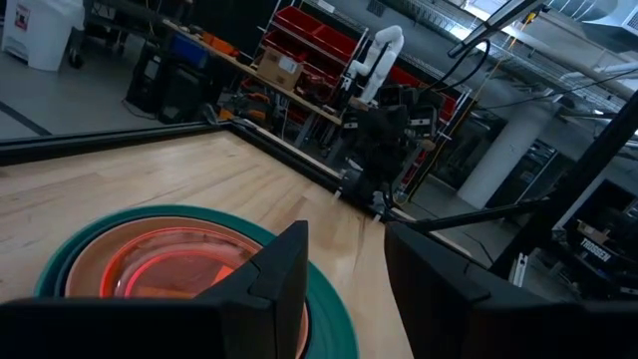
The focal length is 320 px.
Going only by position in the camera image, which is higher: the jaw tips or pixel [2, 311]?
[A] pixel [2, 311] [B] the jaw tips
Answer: [B] the jaw tips
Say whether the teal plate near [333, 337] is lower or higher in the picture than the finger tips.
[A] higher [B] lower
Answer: [B] lower
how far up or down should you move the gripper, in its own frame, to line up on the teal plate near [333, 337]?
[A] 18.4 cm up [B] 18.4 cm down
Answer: [B] 18.4 cm down
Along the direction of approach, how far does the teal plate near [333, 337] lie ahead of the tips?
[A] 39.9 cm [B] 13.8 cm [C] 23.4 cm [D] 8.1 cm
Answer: [B] 13.8 cm
